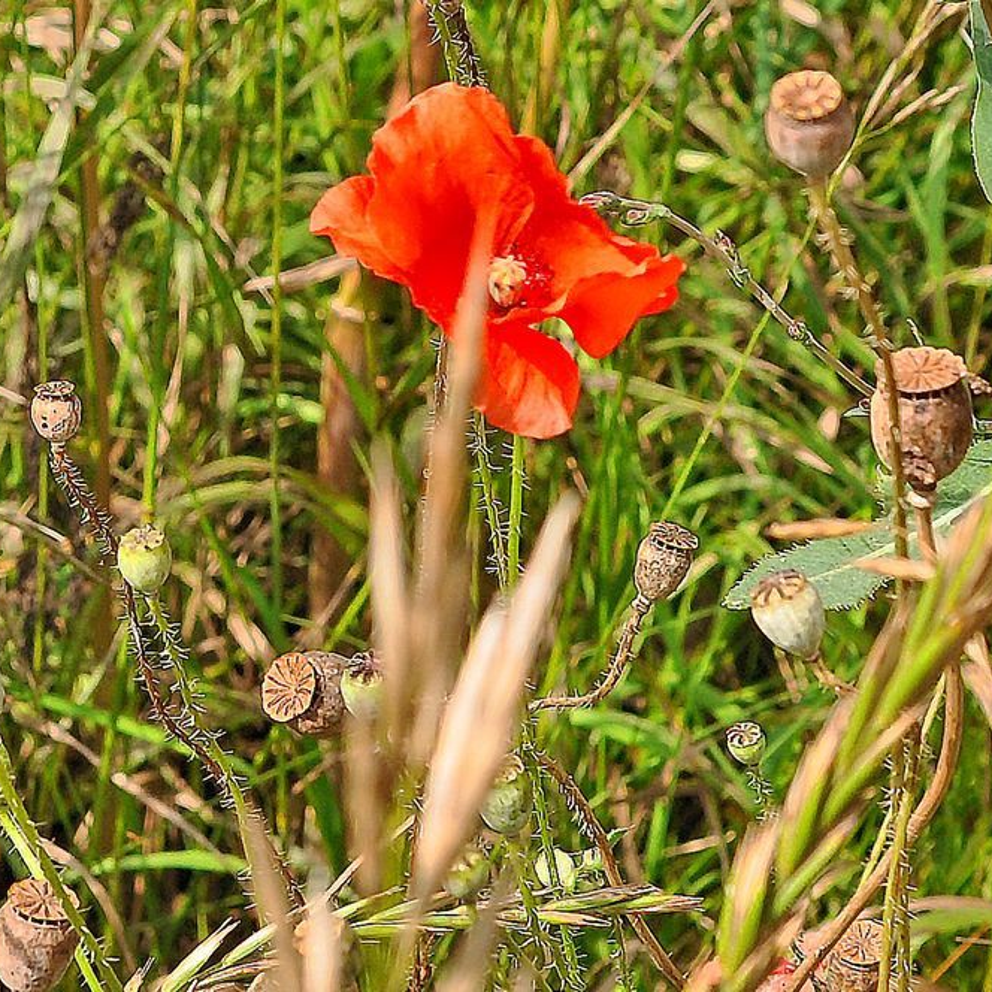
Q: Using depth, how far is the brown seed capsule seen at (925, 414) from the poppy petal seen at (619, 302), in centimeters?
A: 6.8 cm
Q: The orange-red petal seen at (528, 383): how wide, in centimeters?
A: 1.6 cm
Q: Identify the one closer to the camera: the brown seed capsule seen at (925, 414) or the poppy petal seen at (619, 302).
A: The brown seed capsule
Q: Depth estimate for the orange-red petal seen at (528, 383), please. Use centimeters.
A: 36.3 cm
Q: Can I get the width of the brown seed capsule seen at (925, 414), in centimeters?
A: 1.3 cm
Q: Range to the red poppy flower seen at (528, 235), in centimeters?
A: 39.1 cm
